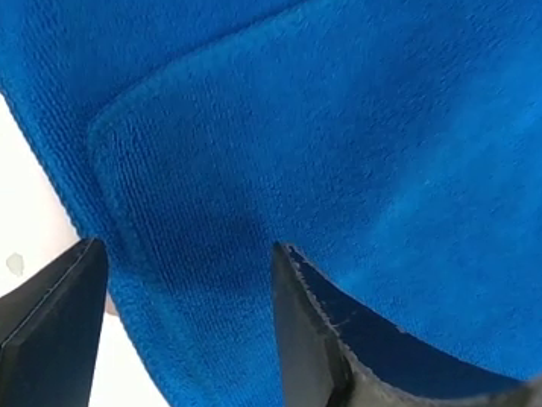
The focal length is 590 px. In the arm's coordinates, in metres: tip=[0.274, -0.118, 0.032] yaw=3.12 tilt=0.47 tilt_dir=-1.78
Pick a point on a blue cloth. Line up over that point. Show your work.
Blue cloth: at (372, 26)
Where the gripper would land: (182, 216)
Error right in the picture ~ 0.049 m
Error up in the picture ~ 0.052 m
Picture right, in the arm's axes = (cos(yaw), sin(yaw)) = (cos(3.12), sin(3.12)) = (-1.000, 0.022)
Picture up, in the arm's axes = (-sin(yaw), cos(yaw)) = (-0.022, -1.000)
Move = error right * picture right + error up * picture up = 0.049 * (-1.000, 0.022) + 0.052 * (-0.022, -1.000) = (-0.050, -0.051) m
Goal = tip + move = (0.274, -0.118) + (-0.050, -0.051) = (0.224, -0.169) m
Length of the move = sqrt((-0.050)**2 + (-0.051)**2) = 0.071 m
Already lined up (within 0.02 m)? 0.071 >= 0.02, so no
